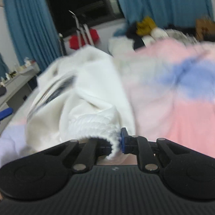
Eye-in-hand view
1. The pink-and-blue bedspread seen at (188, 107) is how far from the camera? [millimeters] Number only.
252
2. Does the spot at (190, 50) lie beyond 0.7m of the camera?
no
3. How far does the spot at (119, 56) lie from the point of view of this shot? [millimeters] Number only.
646
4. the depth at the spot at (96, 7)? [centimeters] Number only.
136.6
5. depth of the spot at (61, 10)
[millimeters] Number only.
1372
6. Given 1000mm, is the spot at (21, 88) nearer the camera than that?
no
